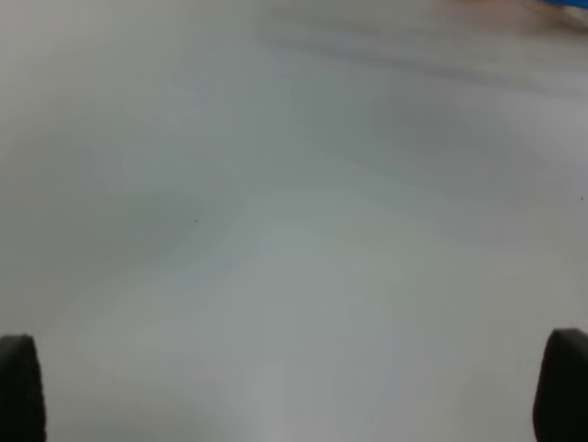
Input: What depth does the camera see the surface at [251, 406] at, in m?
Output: Roughly 0.359 m
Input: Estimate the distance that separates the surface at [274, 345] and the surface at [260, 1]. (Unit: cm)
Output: Roughly 30.0 cm
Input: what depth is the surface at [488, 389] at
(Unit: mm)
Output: Roughly 374 mm
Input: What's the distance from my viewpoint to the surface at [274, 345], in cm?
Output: Roughly 38.0 cm
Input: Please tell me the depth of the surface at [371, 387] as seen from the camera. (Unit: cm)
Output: Roughly 36.9 cm
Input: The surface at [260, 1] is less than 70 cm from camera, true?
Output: Yes
